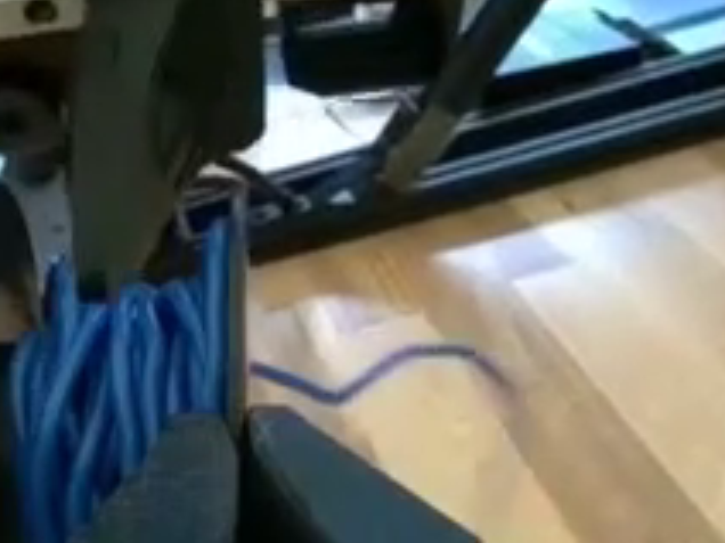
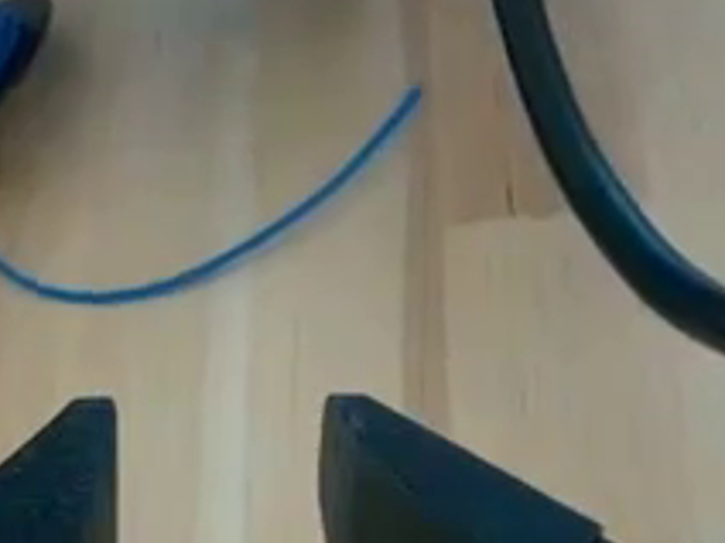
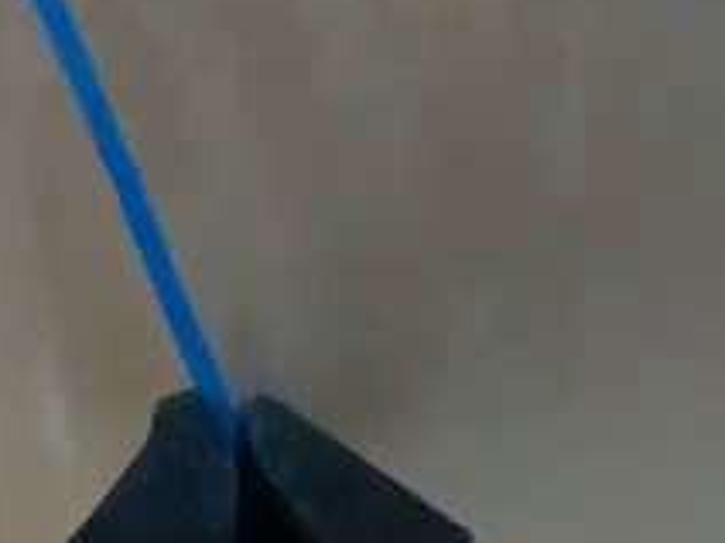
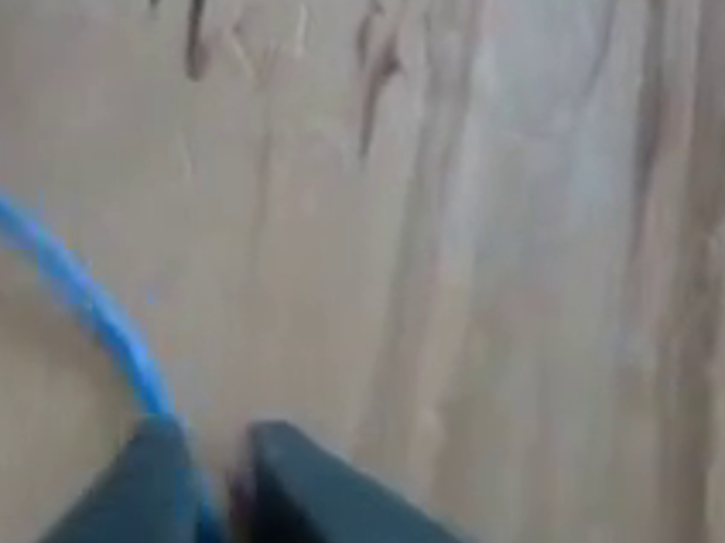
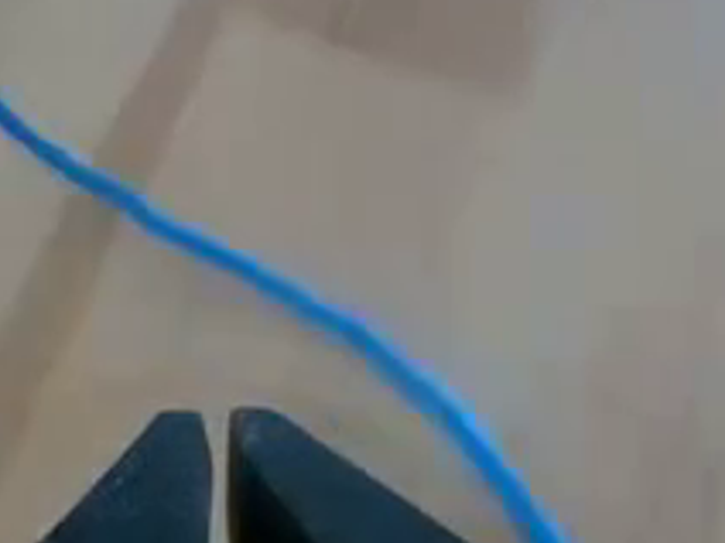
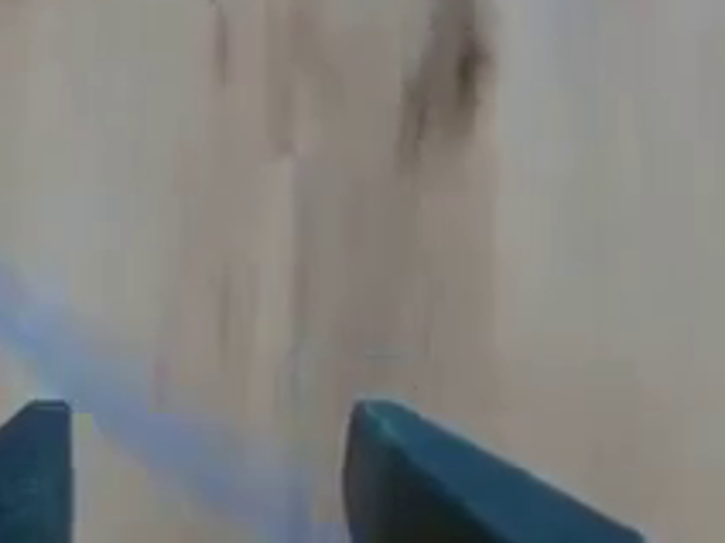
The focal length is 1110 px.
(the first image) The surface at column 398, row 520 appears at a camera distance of 79 millimeters.
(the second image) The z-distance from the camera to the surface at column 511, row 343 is 253 millimeters.
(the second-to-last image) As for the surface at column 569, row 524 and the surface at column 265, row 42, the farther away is the surface at column 265, row 42.
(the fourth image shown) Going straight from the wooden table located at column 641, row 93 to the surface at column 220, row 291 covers 52 millimeters.
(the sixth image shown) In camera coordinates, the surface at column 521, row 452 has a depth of 217 millimeters.
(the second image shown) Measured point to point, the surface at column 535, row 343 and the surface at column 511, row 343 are 5 millimeters apart.
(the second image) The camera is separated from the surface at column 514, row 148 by 274 millimeters.
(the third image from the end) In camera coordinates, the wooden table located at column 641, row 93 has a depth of 131 millimeters.
